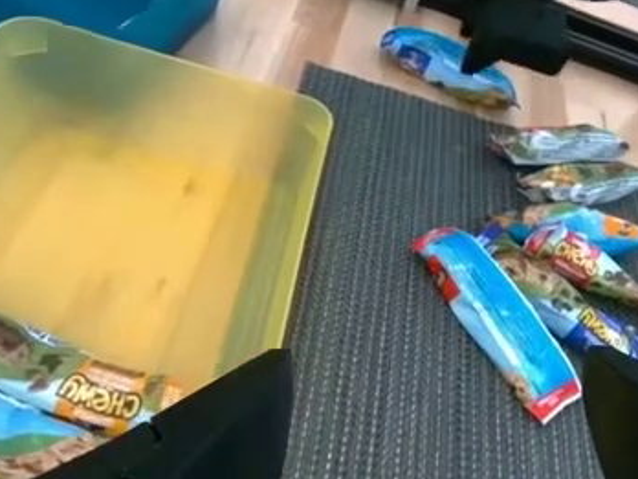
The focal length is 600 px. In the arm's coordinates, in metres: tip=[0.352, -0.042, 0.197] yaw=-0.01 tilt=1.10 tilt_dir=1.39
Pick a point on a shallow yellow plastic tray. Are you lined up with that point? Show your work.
Shallow yellow plastic tray: pixel (112, 177)
Spot straight below the gripper: below the image
Gap right in the image ≈ -0.128 m
Gap up in the image ≈ 0.225 m
Image right, in the arm's axes = (cos(yaw), sin(yaw)) = (cos(-0.01), sin(-0.01)) = (1.000, -0.010)
Image up, in the arm's axes = (-sin(yaw), cos(yaw)) = (0.010, 1.000)
Move = gap right × image right + gap up × image up = -0.128 × (1.000, -0.010) + 0.225 × (0.010, 1.000) = (-0.126, 0.226) m
Target = tip + move = (0.352, -0.042) + (-0.126, 0.226) = (0.226, 0.184) m
Distance to move = √((-0.126)² + 0.226²) = 0.259 m
Lined up (within 0.02 m)? 0.259 ≥ 0.02, so no
